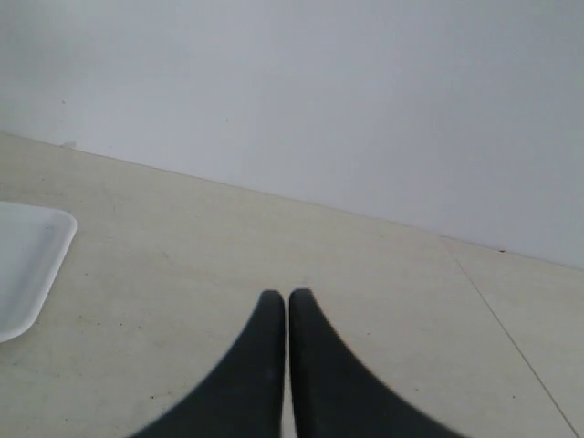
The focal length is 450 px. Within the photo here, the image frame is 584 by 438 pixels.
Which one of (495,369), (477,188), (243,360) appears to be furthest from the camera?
(477,188)

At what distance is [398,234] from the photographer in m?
0.715

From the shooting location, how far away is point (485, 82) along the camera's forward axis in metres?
0.622

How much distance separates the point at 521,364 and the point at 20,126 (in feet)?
2.330

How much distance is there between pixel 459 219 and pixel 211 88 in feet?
1.455

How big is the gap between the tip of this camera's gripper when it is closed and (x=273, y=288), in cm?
37.7

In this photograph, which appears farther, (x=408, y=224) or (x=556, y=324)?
(x=408, y=224)

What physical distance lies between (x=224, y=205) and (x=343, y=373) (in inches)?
22.33

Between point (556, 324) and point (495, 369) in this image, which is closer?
point (495, 369)

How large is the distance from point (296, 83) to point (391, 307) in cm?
32.1

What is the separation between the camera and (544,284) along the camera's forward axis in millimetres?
706

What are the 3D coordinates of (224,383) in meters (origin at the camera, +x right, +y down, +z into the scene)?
(-0.011, 0.030, 0.074)

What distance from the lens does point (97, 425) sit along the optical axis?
0.988 ft

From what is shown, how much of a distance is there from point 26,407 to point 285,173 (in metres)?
0.461

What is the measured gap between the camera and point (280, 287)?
497 mm

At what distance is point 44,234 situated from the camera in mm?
460

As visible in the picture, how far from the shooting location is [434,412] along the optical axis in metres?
0.396

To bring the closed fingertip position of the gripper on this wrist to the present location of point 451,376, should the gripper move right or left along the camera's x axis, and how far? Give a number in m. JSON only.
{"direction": "right", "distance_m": 0.159}

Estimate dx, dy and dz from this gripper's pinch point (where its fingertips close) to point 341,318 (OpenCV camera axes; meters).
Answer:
(0.055, 0.095, 0.358)

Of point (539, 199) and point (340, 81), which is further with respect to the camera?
point (539, 199)

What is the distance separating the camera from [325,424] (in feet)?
0.199

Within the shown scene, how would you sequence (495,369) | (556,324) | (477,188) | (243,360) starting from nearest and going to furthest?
1. (243,360)
2. (495,369)
3. (556,324)
4. (477,188)

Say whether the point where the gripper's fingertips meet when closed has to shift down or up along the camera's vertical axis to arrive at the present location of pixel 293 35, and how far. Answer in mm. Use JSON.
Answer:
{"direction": "up", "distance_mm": 245}

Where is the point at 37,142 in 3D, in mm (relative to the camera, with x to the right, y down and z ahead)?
(-355, -79, 639)

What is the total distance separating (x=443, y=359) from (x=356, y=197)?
30.4cm

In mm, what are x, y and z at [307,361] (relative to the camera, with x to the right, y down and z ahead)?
(3, 29, 81)

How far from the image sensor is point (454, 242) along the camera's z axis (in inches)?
29.67
